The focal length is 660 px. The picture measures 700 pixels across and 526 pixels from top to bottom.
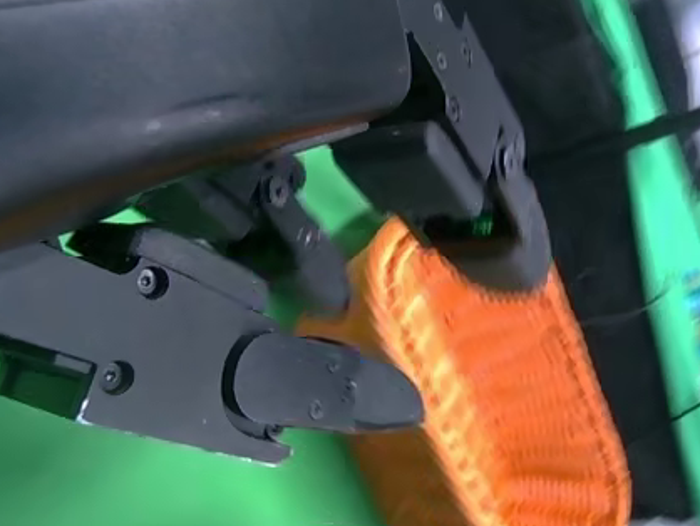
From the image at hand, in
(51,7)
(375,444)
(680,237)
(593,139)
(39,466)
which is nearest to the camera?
(51,7)

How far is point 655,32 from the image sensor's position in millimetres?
1023

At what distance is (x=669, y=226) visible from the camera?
0.85 metres

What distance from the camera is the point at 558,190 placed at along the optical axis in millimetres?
825

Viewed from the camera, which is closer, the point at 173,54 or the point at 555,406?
the point at 173,54

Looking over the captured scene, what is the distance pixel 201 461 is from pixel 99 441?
48 millimetres

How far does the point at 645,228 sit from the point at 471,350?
45.4 centimetres

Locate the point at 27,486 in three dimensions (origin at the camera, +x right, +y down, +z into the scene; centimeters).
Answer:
(-10.8, 7.6, 23.1)

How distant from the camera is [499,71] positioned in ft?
2.58

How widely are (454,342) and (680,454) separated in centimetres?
62.3

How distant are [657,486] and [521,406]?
605 mm

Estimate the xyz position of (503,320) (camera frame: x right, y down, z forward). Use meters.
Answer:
(0.107, 0.040, 0.451)

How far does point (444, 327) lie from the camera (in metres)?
0.46

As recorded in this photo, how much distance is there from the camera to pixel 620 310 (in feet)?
2.79

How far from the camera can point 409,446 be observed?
31.4 centimetres

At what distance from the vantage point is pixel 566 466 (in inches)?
18.58

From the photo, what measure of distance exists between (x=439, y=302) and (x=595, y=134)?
1.435ft

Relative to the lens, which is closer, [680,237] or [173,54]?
[173,54]

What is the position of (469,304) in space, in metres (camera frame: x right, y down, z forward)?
(0.083, 0.029, 0.451)

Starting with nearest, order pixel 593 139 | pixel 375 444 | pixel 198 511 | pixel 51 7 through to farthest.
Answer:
pixel 51 7
pixel 198 511
pixel 375 444
pixel 593 139

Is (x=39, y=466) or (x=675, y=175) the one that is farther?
(x=675, y=175)

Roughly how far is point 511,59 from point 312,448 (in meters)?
0.59

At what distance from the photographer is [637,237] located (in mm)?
806
